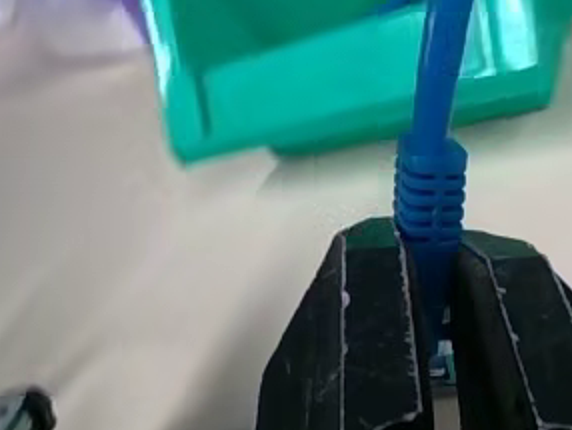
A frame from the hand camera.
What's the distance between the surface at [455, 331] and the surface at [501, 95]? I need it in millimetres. 104 millimetres
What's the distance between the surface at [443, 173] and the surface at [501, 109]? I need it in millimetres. 129 millimetres
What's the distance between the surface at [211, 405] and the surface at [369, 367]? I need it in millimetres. 138 millimetres
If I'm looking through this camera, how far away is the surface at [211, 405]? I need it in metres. 0.201 metres
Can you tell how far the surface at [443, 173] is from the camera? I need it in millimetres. 93 millimetres
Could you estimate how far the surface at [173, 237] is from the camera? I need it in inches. 10.5 inches
